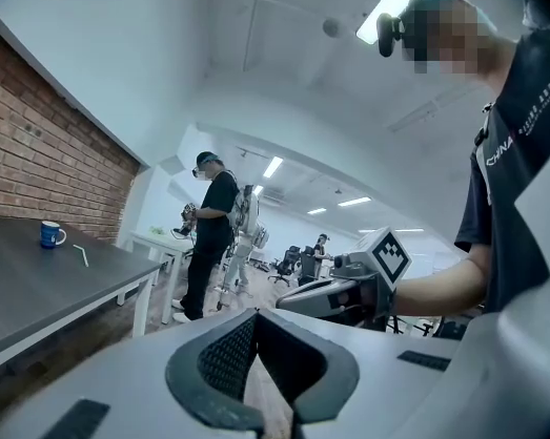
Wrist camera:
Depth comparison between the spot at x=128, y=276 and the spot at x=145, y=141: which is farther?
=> The spot at x=145, y=141
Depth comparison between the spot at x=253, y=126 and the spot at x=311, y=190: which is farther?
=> The spot at x=311, y=190
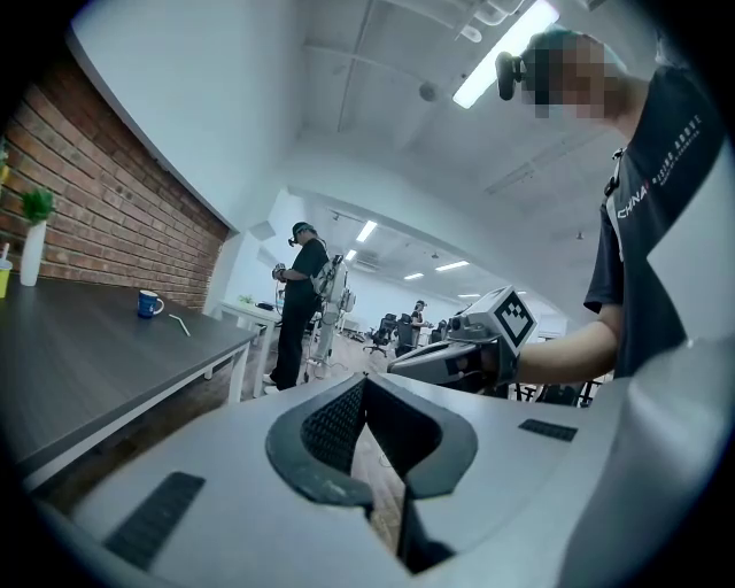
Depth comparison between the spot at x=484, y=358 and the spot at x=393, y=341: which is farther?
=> The spot at x=393, y=341
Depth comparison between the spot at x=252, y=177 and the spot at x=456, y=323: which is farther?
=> The spot at x=252, y=177
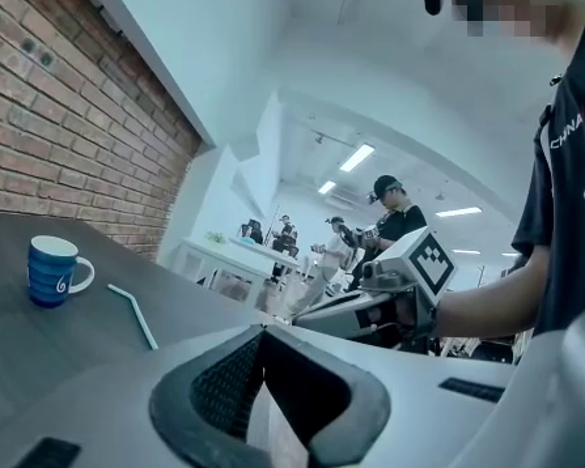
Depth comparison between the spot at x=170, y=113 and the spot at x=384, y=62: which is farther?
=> The spot at x=384, y=62
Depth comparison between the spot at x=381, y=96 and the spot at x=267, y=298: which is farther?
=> The spot at x=267, y=298
